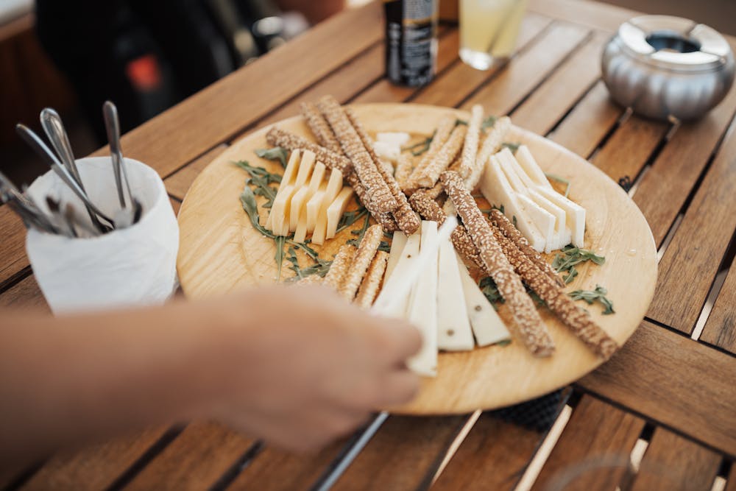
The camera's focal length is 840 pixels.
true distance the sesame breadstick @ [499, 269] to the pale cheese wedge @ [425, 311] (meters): 0.067
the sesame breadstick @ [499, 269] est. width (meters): 0.015
